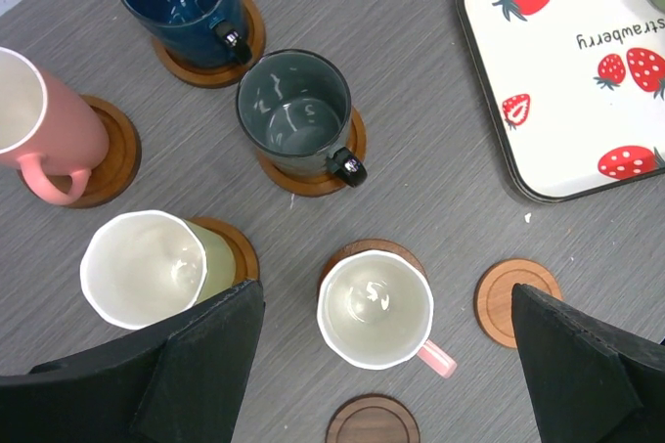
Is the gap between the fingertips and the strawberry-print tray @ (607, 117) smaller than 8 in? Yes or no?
no
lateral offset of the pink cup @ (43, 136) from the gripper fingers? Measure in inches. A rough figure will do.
10 in to the left
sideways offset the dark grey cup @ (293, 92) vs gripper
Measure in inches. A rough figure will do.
4 in to the left
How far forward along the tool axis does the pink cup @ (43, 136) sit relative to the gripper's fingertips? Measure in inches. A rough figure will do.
approximately 7 in
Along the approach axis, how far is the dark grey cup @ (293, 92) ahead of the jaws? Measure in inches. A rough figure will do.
approximately 11 in
